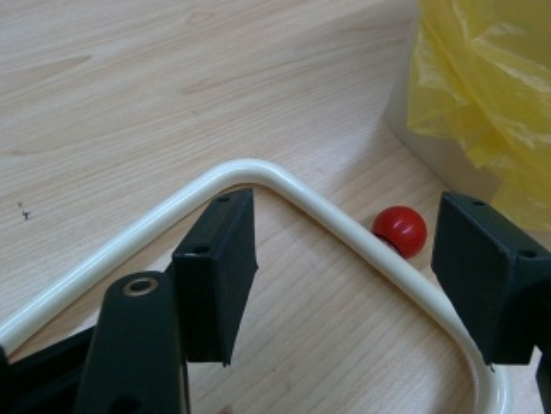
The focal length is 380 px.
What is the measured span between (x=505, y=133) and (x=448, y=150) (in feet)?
0.186

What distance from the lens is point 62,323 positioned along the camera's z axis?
0.526 ft

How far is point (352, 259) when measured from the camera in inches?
6.87

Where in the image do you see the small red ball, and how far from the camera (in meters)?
(400,230), 0.159 meters

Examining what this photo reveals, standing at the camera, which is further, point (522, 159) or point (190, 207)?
point (190, 207)

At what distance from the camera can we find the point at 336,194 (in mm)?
192

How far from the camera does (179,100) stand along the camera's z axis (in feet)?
0.721

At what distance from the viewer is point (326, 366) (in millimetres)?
152

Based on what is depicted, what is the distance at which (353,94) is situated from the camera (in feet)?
0.743

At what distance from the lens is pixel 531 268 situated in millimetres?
68

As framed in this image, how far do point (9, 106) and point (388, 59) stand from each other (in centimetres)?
22.4

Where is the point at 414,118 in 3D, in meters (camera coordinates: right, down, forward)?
(0.057, -0.037, 0.150)

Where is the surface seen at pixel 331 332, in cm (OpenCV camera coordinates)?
(2.4, 5.4, 15.9)

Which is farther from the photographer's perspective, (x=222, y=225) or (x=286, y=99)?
(x=286, y=99)

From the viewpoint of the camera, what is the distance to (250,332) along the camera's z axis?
6.24 inches

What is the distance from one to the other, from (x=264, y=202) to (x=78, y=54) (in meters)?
0.151

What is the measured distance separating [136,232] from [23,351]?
0.061 meters

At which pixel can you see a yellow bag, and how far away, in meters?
(550,104), 0.114 meters

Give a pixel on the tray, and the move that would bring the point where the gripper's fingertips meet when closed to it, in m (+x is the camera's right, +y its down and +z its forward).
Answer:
[248,171], offset (-0.033, -0.024, 0.067)
